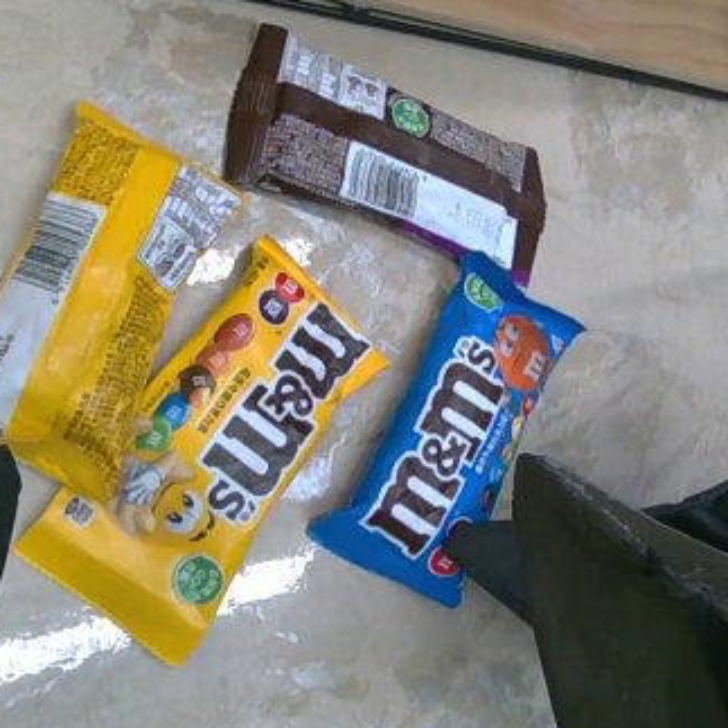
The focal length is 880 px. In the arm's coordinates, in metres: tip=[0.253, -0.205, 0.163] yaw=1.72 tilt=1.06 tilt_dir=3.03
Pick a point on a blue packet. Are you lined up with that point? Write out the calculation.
Blue packet: at (433, 478)
Spot straight below the gripper: (94, 475)
Offset right in the picture ~ 0.120 m
Offset up in the picture ~ -0.002 m
Picture right, in the arm's axes = (cos(yaw), sin(yaw)) = (cos(1.72), sin(1.72)) = (-0.149, 0.989)
Picture up, in the arm's axes = (-sin(yaw), cos(yaw)) = (-0.989, -0.149)
Move = offset right * picture right + offset up * picture up = 0.120 * (-0.149, 0.989) + (-0.002) * (-0.989, -0.149) = (-0.016, 0.119) m
New position = tip + move = (0.253, -0.205) + (-0.016, 0.119) = (0.237, -0.086) m
Length of the move = sqrt((-0.016)**2 + 0.119**2) = 0.120 m
Lined up (within 0.02 m)? 0.120 >= 0.02, so no
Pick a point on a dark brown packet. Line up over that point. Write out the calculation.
Dark brown packet: at (291, 131)
Spot straight below the gripper: (94, 475)
Offset right in the picture ~ 0.066 m
Offset up in the picture ~ 0.121 m
Picture right, in the arm's axes = (cos(yaw), sin(yaw)) = (cos(1.72), sin(1.72)) = (-0.149, 0.989)
Picture up, in the arm's axes = (-sin(yaw), cos(yaw)) = (-0.989, -0.149)
Move = offset right * picture right + offset up * picture up = 0.066 * (-0.149, 0.989) + 0.121 * (-0.989, -0.149) = (-0.130, 0.047) m
New position = tip + move = (0.253, -0.205) + (-0.130, 0.047) = (0.123, -0.158) m
Length of the move = sqrt((-0.130)**2 + 0.047**2) = 0.138 m
Lined up already (within 0.02 m)? 0.138 >= 0.02, so no
